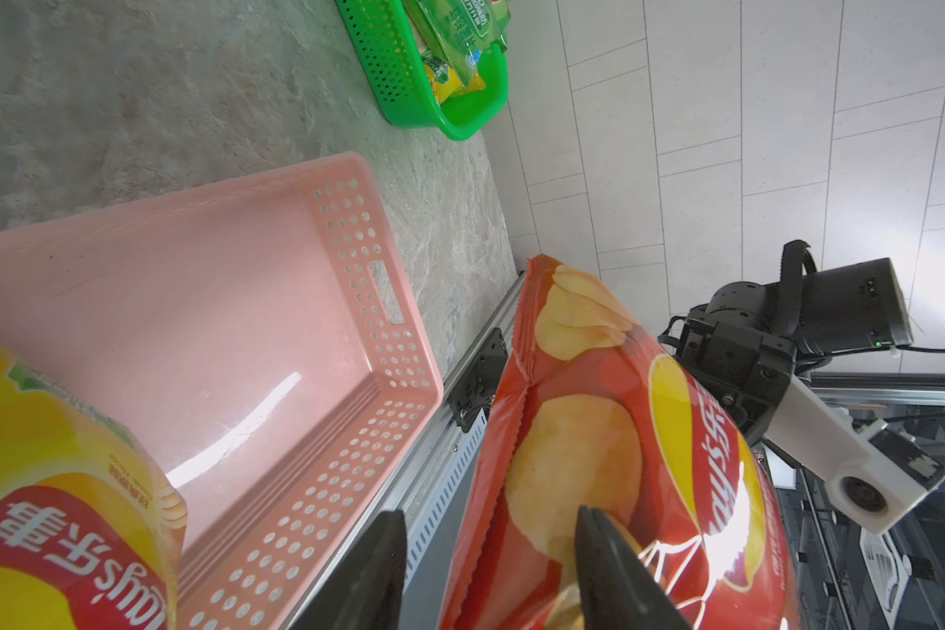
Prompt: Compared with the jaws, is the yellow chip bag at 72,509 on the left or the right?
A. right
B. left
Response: B. left

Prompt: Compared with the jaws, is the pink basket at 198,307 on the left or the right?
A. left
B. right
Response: A. left

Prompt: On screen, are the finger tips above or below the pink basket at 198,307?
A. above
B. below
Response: B. below

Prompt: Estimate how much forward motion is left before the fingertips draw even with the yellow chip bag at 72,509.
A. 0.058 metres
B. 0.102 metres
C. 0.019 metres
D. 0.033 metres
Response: D. 0.033 metres

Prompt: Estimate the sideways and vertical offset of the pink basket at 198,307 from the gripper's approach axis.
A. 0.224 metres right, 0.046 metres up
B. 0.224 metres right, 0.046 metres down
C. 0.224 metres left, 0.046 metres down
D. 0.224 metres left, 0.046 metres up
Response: C. 0.224 metres left, 0.046 metres down

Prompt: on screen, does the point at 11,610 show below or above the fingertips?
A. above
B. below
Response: B. below

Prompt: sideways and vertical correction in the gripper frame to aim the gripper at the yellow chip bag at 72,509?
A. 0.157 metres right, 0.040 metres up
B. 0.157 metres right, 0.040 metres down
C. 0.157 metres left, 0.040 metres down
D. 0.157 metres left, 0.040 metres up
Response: C. 0.157 metres left, 0.040 metres down

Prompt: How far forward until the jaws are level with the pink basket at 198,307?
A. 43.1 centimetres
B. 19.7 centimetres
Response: B. 19.7 centimetres

